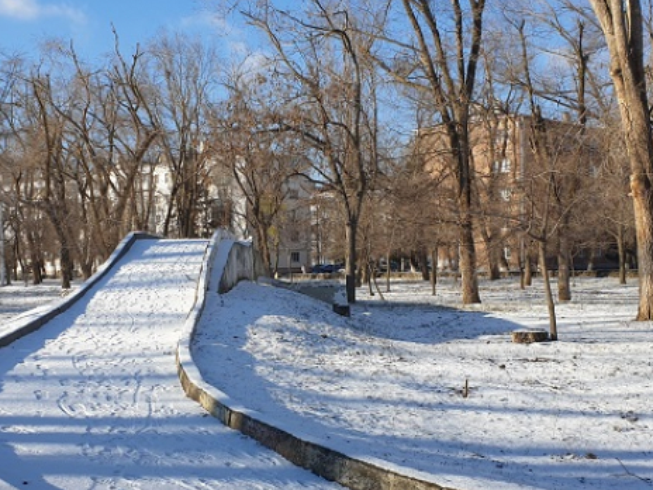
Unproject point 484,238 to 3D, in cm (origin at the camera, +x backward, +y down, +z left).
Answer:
(-1921, -12, -370)

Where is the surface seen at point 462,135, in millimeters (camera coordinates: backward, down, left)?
(-25003, -3252, -4077)

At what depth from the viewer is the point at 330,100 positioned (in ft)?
82.0

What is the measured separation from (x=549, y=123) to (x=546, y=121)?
0.32 meters

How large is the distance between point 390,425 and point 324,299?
15.8 metres

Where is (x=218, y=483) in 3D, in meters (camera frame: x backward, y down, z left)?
(-5.96, 1.81, 0.82)

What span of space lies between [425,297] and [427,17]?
12766 millimetres

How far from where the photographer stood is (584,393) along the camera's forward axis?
32.3ft

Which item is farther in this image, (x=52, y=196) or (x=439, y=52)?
(x=52, y=196)

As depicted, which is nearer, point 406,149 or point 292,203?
point 406,149

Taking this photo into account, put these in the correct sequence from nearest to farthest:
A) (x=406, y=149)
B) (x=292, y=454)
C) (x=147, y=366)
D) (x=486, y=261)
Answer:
(x=292, y=454)
(x=147, y=366)
(x=406, y=149)
(x=486, y=261)

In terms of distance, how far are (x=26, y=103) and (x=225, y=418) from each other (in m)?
39.9

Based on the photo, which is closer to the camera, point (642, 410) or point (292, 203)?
point (642, 410)

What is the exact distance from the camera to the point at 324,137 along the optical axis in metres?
24.7

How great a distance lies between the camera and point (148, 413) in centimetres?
804

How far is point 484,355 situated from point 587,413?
15.3ft

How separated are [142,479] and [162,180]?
239ft

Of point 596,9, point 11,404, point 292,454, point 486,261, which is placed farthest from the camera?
point 486,261

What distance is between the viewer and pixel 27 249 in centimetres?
7132

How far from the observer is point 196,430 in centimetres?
746

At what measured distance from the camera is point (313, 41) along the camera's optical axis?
86.2 feet

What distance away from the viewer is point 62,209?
131 ft

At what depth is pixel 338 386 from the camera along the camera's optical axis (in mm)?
10321
